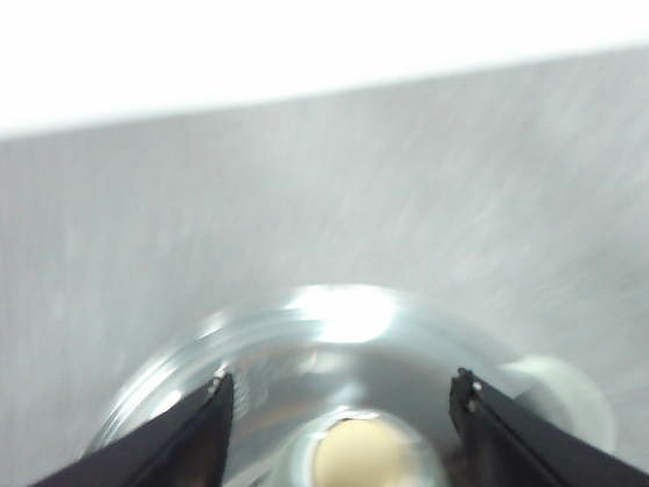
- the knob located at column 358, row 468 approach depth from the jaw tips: 33 mm
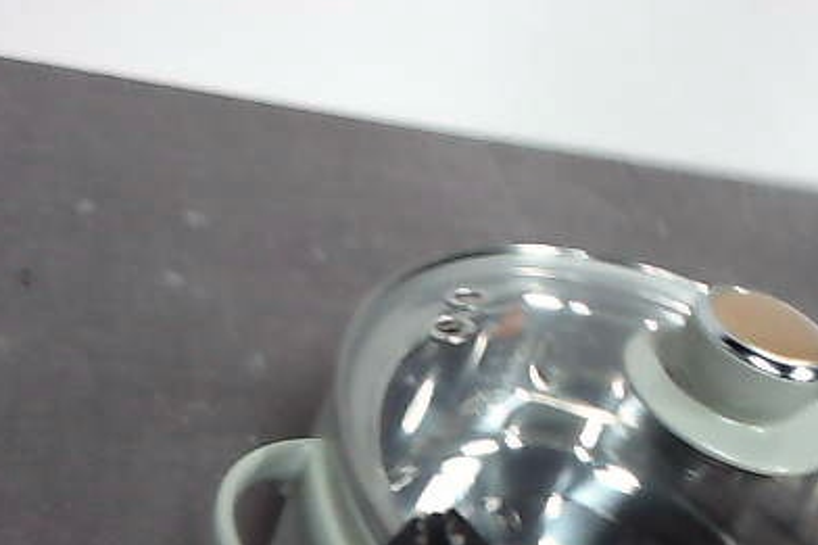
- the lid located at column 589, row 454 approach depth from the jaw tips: 232 mm
